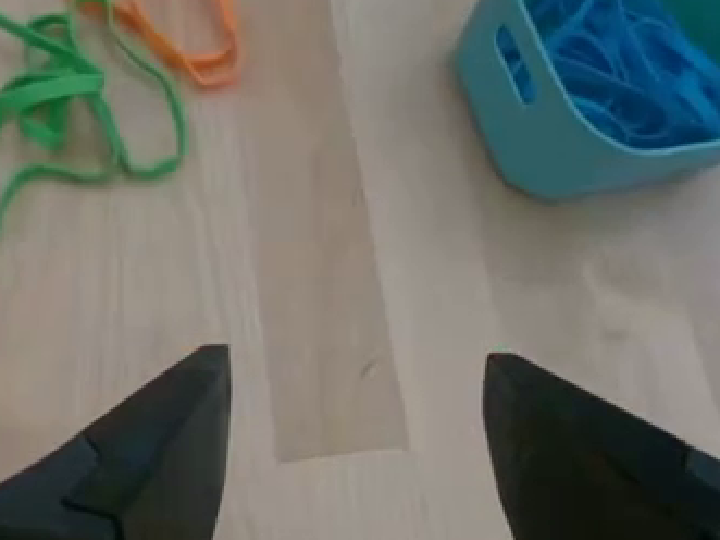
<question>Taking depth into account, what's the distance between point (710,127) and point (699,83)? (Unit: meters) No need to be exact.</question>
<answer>0.03 m.</answer>
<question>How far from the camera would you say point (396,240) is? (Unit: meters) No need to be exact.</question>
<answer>0.27 m.</answer>
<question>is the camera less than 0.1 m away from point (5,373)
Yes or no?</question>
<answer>No.</answer>
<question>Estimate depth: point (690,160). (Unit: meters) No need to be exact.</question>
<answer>0.28 m.</answer>
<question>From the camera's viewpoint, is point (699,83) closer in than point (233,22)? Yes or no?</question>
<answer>No.</answer>
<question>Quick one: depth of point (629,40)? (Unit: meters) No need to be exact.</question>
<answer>0.31 m.</answer>
